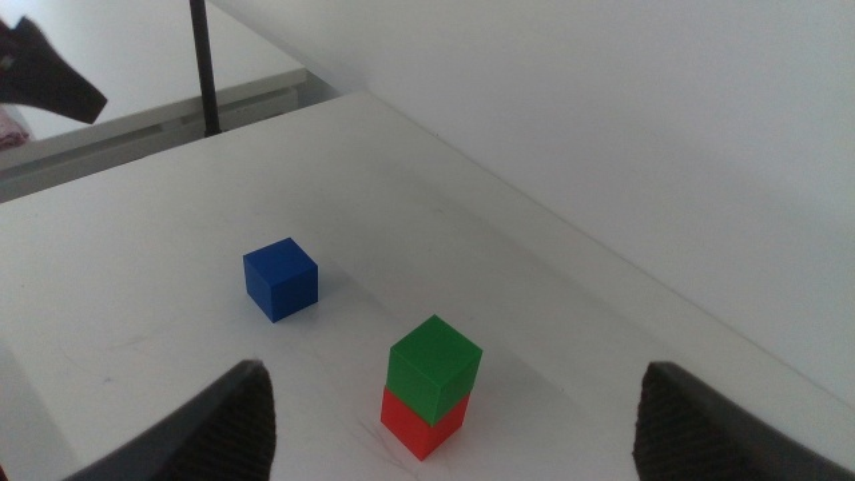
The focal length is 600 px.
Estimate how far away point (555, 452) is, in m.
0.52
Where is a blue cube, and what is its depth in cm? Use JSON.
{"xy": [281, 271], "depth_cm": 56.4}
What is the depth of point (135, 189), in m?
0.70
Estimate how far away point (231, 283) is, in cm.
61.3
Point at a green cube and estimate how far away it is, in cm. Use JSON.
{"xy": [434, 358], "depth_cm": 44.5}
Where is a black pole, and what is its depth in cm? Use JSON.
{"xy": [203, 55], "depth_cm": 77.8}
